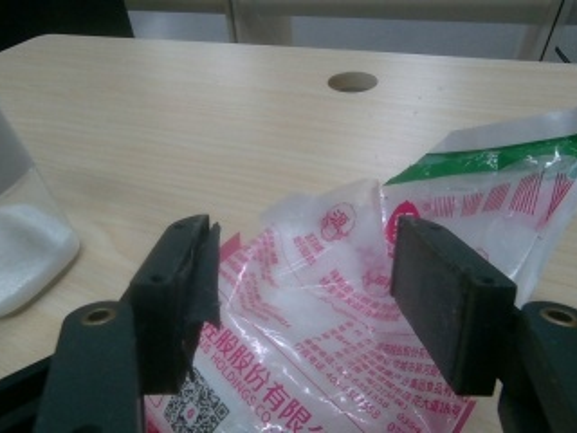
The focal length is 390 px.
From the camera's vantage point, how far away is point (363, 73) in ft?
1.38

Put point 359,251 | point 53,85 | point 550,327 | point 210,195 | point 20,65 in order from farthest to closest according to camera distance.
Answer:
point 20,65
point 53,85
point 210,195
point 359,251
point 550,327

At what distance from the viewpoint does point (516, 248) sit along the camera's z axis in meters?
0.14

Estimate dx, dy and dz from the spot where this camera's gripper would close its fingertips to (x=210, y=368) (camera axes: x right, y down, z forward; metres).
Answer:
(-0.029, 0.046, 0.021)

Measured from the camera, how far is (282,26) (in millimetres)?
2094

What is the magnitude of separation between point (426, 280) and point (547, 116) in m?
0.13

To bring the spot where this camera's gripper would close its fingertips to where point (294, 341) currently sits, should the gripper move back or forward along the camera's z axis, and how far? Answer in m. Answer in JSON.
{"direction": "forward", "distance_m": 0.024}

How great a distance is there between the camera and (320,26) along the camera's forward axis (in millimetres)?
2223

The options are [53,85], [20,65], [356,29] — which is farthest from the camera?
[356,29]

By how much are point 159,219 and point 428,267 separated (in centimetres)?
21.9

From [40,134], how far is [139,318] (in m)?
0.39

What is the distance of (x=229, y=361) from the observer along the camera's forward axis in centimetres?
13.3

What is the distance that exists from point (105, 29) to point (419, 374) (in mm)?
1524

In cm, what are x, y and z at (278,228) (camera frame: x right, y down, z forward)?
(-0.5, 0.6, 19.4)

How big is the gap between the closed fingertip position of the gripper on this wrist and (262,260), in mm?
66

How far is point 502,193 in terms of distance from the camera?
16.6 cm

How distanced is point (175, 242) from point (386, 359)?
8.8 cm

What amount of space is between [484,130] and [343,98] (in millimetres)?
207

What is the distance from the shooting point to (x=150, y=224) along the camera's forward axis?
265 millimetres

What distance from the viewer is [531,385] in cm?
6.4

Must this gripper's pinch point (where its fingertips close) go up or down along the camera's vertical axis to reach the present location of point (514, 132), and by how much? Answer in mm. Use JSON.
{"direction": "up", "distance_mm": 44}

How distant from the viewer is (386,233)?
187mm

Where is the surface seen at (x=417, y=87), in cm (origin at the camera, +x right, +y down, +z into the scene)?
(12.4, -12.5, 38.7)

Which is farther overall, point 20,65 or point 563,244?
point 20,65

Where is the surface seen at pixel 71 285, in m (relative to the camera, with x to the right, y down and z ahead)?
(-0.132, 0.042, 0.229)

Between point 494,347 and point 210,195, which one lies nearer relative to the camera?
point 494,347

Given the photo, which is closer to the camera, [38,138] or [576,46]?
[38,138]
